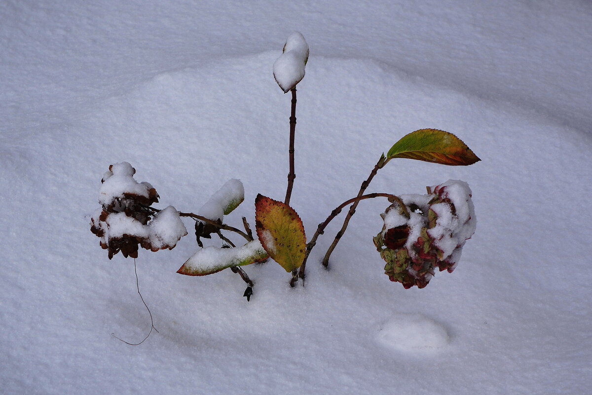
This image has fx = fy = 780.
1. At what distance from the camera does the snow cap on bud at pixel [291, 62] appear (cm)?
80.4
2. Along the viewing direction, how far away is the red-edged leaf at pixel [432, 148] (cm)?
81.7
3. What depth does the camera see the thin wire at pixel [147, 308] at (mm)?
937
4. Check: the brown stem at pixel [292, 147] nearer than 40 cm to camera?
no
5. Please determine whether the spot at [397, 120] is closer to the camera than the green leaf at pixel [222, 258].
no
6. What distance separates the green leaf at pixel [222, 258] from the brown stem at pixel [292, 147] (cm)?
14.9
